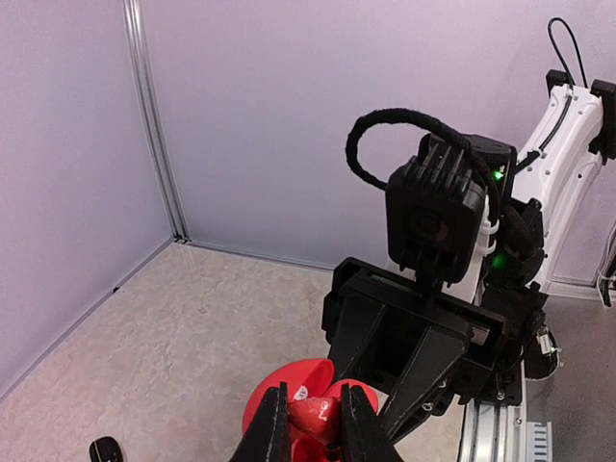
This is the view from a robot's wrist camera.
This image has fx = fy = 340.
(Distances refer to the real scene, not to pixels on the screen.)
<question>Kindly provide the distance between pixel (407, 135) and pixel (276, 96).</question>
<answer>25 cm.</answer>
<question>Kindly provide the distance between pixel (555, 176) and pixel (466, 415).</question>
<answer>32 cm.</answer>
<question>Kindly provide the distance between pixel (132, 296) and pixel (507, 73).</question>
<answer>82 cm.</answer>
<question>Give the depth of pixel (132, 296) relative to the camera.</question>
<answer>64 cm.</answer>
<question>What's the depth of pixel (276, 96) in this frame?</question>
<answer>61 cm.</answer>
